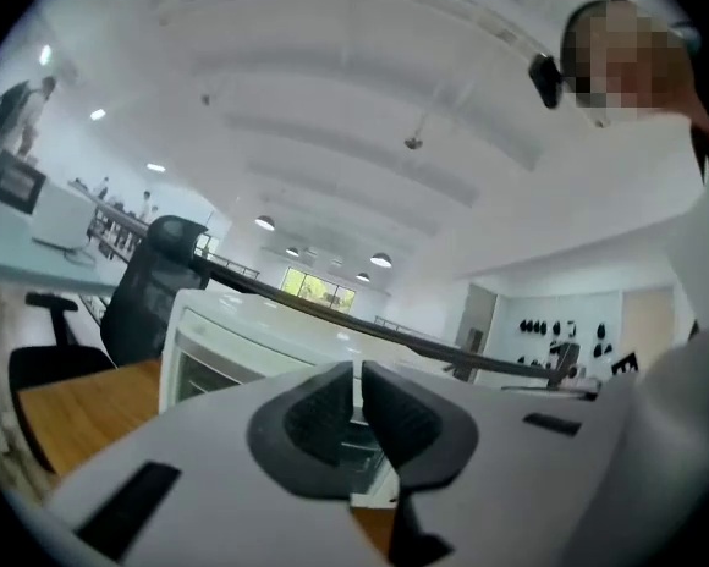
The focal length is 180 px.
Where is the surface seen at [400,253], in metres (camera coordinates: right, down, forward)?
(1.487, -0.967, 5.814)

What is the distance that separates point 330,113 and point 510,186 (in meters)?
3.12

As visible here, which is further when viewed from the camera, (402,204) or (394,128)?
(402,204)

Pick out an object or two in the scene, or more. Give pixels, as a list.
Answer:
- oven [214, 336]

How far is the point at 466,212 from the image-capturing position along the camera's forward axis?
3.32m

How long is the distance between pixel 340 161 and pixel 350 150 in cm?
39.9

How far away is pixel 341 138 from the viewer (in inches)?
106.01

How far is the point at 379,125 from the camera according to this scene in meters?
2.22

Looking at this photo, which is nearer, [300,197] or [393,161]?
[393,161]

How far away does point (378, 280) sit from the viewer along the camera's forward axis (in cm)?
670.1

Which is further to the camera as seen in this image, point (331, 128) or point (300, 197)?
point (300, 197)

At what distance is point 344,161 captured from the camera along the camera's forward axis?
3224mm

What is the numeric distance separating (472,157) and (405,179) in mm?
1303

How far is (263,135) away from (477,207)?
15.017ft

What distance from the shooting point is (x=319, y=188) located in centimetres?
427.5

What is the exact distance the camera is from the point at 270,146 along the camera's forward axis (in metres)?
3.18

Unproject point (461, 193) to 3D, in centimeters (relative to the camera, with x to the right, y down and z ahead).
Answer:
(199.1, -165.4, 291.2)

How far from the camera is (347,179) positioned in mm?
3702
